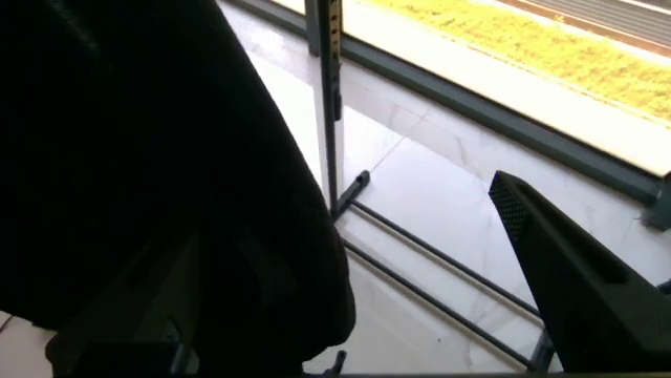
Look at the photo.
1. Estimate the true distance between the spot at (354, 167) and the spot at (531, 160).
I'd say 474 millimetres.
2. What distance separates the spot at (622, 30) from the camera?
Its depth is about 2018 millimetres.
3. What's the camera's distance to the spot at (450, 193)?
Around 878 millimetres.
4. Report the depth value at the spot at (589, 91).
It's roughly 2210 millimetres from the lens.
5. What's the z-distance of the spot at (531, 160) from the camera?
900 millimetres from the camera.
